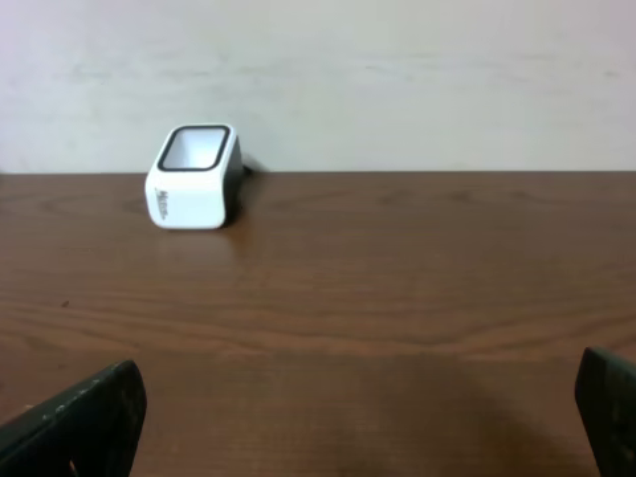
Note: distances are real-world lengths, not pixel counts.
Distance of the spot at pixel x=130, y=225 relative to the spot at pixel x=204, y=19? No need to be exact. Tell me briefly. It's about 26 centimetres.
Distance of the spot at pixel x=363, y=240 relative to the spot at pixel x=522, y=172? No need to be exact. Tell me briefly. It's about 28 centimetres.
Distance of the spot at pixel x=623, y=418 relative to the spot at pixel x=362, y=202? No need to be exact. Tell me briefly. It's about 46 centimetres.
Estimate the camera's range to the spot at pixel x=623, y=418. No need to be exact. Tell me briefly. I'd say 8 centimetres.
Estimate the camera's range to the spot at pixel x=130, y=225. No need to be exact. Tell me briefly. Close to 52 centimetres.
